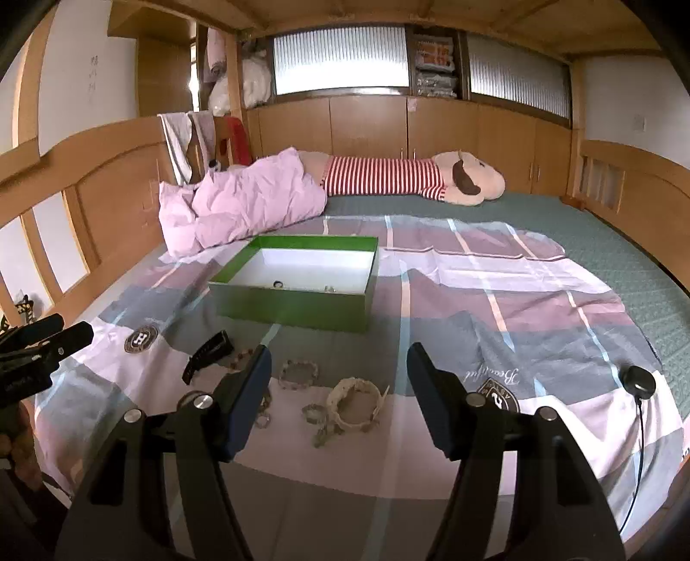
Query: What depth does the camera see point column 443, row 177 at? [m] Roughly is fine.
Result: 1.00 m
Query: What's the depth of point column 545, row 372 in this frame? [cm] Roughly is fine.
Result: 29 cm
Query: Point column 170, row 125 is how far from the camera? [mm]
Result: 659 mm
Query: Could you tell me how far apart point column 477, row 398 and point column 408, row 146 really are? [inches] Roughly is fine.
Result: 54 in
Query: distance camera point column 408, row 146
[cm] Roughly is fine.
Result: 119 cm
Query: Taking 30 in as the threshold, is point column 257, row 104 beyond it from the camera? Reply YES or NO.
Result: YES
